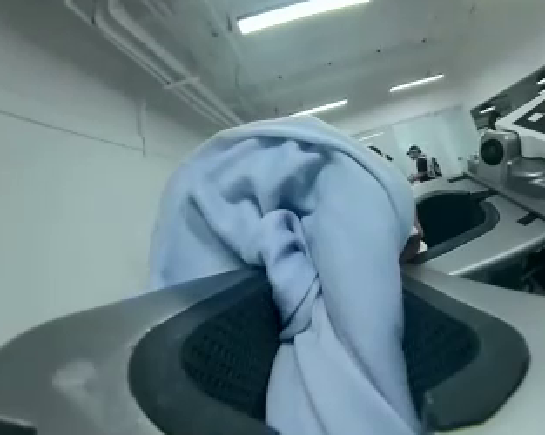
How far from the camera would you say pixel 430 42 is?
156.85 inches

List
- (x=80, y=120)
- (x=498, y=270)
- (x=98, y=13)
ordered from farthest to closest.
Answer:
(x=80, y=120) → (x=98, y=13) → (x=498, y=270)

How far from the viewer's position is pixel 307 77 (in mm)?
4831

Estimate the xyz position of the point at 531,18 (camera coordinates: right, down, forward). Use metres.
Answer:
(3.903, -2.750, 1.990)

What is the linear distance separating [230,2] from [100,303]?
3059mm

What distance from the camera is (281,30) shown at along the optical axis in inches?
120.38

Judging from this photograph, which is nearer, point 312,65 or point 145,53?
point 145,53

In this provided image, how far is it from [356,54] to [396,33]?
2.892 feet

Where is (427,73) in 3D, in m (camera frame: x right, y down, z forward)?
(3.319, -2.962, 4.416)

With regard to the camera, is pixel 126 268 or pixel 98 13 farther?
pixel 126 268

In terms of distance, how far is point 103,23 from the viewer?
4.374ft

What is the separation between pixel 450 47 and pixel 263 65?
4143 millimetres

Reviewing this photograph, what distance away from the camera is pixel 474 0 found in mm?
2503

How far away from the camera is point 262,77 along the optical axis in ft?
14.614

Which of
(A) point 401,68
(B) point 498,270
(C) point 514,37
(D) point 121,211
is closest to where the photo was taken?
(B) point 498,270

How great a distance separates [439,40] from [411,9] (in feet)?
5.676

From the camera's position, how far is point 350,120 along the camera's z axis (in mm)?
5019

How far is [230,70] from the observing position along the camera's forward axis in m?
3.947

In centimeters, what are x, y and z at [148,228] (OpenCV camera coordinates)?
(-109.6, 13.4, 236.4)

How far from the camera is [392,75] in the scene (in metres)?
4.575

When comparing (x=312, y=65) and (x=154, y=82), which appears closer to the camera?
(x=154, y=82)

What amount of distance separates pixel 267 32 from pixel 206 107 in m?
1.377

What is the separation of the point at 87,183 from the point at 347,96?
15.742 feet
